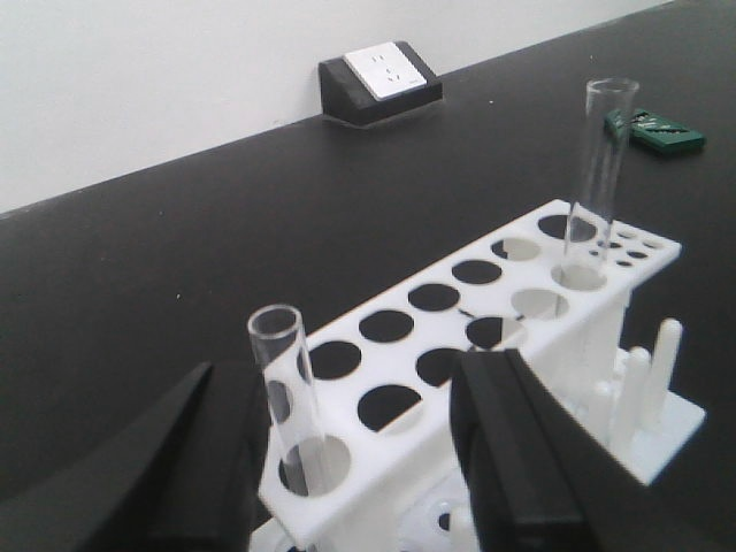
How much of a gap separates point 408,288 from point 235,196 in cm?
36.4

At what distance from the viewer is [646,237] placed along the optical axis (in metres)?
0.282

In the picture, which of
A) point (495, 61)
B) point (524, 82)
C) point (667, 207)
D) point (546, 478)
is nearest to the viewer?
point (546, 478)

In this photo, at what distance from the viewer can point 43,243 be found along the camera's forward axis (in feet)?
1.738

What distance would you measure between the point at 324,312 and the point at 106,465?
0.330 metres

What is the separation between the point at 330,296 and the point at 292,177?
22.4cm

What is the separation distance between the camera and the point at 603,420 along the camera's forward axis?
25.5cm

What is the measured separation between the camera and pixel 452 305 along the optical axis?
0.832 ft

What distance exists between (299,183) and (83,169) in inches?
9.53

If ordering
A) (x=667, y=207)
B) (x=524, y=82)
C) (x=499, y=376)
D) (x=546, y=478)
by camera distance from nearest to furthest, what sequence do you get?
1. (x=546, y=478)
2. (x=499, y=376)
3. (x=667, y=207)
4. (x=524, y=82)

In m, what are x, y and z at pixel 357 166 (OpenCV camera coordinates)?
(0.001, -0.093, 0.623)

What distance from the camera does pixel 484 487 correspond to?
0.284 ft

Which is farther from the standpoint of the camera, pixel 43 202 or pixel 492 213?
pixel 43 202

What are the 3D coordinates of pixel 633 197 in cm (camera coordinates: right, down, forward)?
(24.5, -4.8, 50.7)

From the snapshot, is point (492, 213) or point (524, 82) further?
point (524, 82)

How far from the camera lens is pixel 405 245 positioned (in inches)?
18.66

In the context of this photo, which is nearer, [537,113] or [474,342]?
[474,342]

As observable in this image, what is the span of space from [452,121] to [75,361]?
0.512 metres

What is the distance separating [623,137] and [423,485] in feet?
0.529

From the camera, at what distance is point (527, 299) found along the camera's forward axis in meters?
0.252

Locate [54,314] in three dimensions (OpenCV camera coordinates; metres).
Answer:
(-0.229, 0.048, 0.433)

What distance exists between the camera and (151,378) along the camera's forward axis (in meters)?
0.363

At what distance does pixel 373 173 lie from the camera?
0.601 metres
